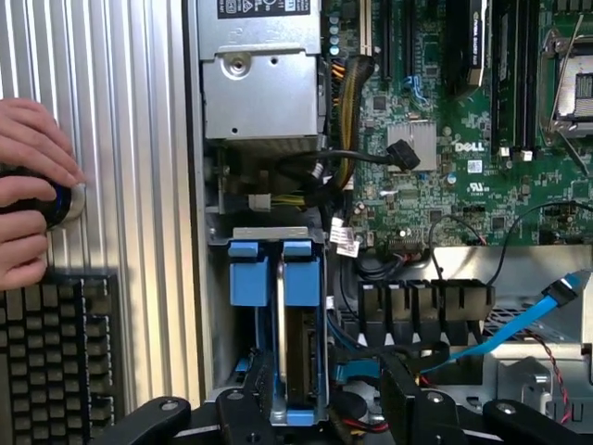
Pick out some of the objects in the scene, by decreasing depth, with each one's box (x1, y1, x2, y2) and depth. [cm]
1. black keyboard: [0, 277, 123, 445], 36.6 cm
2. green motherboard: [339, 0, 593, 250], 34.1 cm
3. black RAM slot: [381, 0, 395, 81], 32.8 cm
4. black RAM slot: [402, 0, 416, 78], 32.8 cm
5. black RAM slot: [490, 2, 502, 157], 32.1 cm
6. black RAM slot: [519, 0, 540, 150], 32.0 cm
7. black RAM slot: [514, 0, 530, 146], 31.9 cm
8. black cable connector: [387, 139, 421, 172], 27.2 cm
9. black cable connector: [543, 279, 578, 308], 22.8 cm

